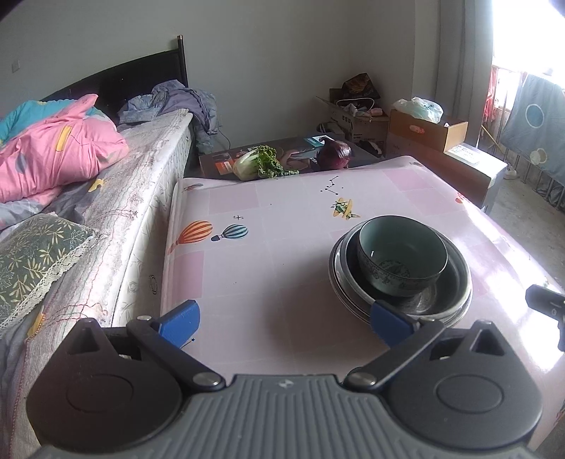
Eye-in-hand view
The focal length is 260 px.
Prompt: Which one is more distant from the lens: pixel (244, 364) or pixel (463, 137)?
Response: Pixel (463, 137).

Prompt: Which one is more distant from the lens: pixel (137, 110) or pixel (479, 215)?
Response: Pixel (137, 110).

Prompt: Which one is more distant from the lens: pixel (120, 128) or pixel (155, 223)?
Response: Pixel (120, 128).

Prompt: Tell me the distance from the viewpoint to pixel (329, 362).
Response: 10 inches.

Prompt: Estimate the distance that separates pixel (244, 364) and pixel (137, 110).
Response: 58 inches.

